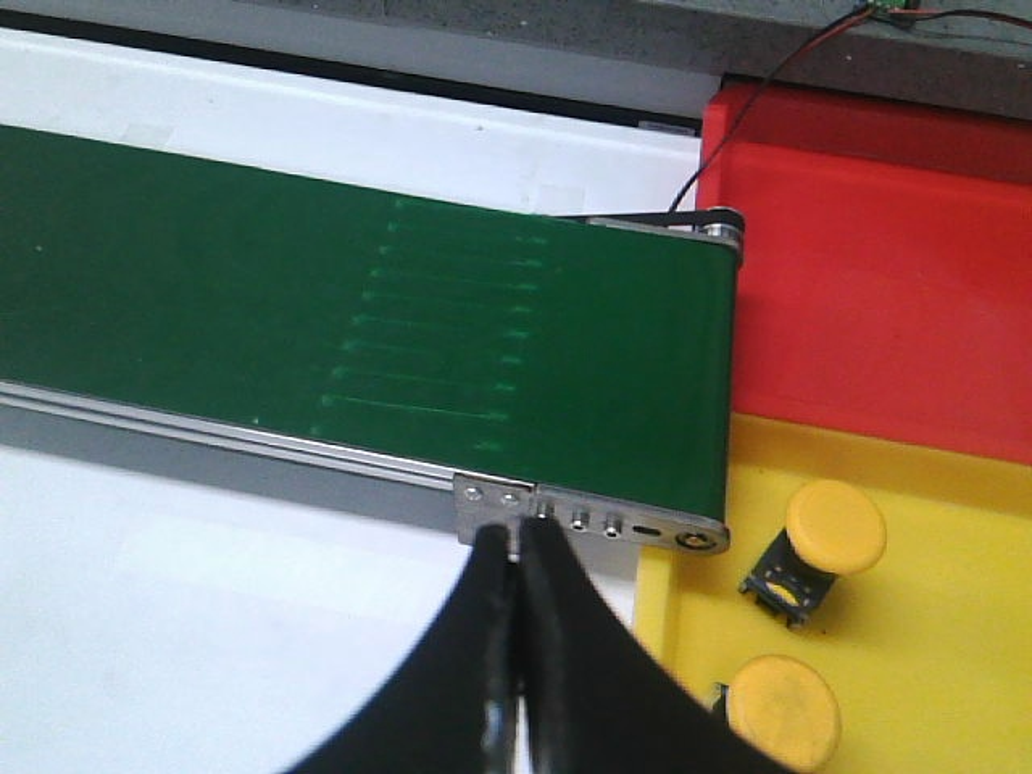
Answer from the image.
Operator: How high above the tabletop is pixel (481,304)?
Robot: 2.8 inches
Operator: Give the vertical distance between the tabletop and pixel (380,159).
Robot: 0.0 inches
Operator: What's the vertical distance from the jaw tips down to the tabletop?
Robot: 9.9 inches
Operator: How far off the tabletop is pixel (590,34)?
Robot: 2.7 inches
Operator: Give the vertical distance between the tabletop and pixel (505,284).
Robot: 2.8 inches
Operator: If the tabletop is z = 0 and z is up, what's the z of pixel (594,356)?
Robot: 2.8 inches
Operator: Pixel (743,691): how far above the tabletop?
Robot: 3.1 inches
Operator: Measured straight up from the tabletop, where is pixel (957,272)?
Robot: 0.0 inches
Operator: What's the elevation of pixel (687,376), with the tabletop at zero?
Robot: 2.8 inches
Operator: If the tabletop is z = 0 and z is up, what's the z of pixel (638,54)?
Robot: 2.3 inches
